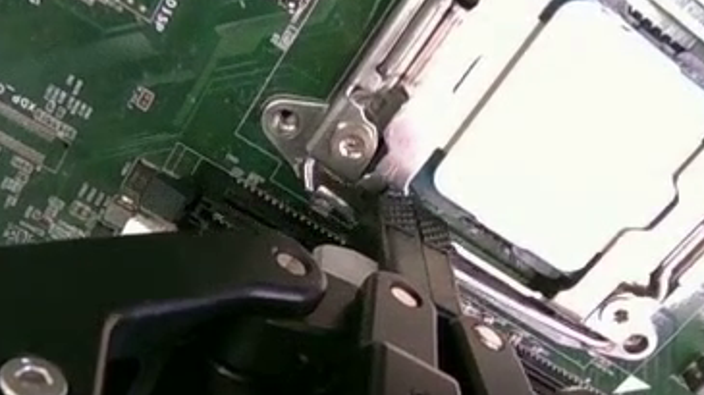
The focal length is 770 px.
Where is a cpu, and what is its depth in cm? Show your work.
Pixel: (569, 128)
Endpoints: (507, 240), (656, 49)
Size in pixels = sqrt((656 - 507)**2 + (240 - 49)**2) = 242 px
Actual size ~ 4.4 cm
Distance from the camera = focal length * actual size / size in pixels = 770 * 4.4 / 242 = 14.0 cm
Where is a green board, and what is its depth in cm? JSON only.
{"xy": [108, 12], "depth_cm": 13.9}
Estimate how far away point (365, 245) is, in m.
0.15
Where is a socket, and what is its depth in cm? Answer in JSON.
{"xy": [359, 106], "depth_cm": 14.2}
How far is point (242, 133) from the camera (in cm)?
15.1
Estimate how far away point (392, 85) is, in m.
0.14
